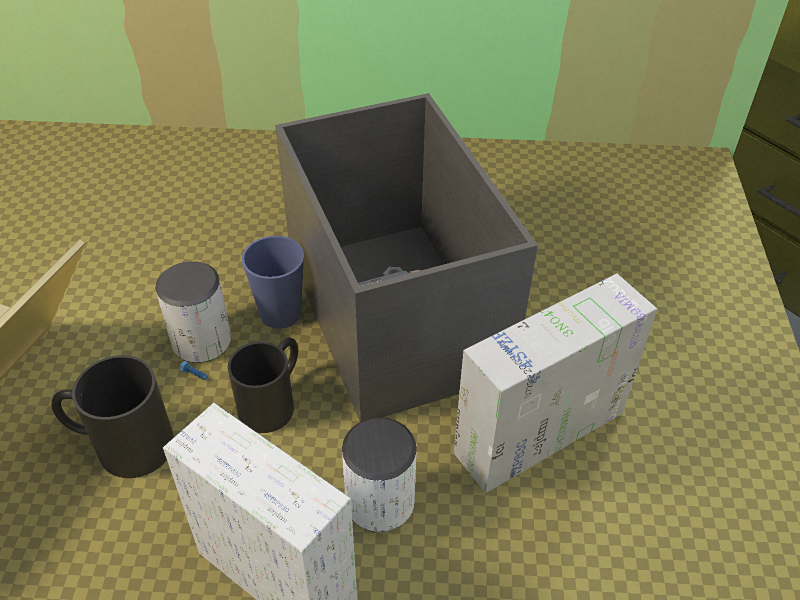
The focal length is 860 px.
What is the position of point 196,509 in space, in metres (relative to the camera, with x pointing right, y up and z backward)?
(-0.189, -0.194, -0.795)

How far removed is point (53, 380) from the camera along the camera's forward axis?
40.96 inches

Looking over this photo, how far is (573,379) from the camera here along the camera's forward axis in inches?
34.51

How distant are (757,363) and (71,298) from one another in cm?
88.6

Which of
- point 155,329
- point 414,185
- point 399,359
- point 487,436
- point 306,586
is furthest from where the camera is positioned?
point 414,185

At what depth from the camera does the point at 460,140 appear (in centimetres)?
101.4

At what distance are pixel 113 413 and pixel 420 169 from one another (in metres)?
0.501

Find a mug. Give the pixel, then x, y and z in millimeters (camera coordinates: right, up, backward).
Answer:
(261, 369), at (-162, -82, -1005)

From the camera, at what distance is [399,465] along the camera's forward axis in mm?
834

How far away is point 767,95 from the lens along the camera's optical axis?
1597 mm

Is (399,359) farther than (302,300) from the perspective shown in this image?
No

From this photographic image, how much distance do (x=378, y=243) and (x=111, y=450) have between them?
0.472 metres

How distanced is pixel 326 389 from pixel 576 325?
1.073ft

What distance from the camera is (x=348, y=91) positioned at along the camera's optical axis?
1.336 m

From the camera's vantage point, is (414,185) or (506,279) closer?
(506,279)

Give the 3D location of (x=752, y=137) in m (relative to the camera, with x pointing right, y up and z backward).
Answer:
(0.685, 0.316, -1.665)

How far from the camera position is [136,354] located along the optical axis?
1.069 m

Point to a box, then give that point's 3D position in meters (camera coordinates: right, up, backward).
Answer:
(549, 380), at (0.148, -0.080, -0.847)

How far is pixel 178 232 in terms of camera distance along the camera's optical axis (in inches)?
48.23
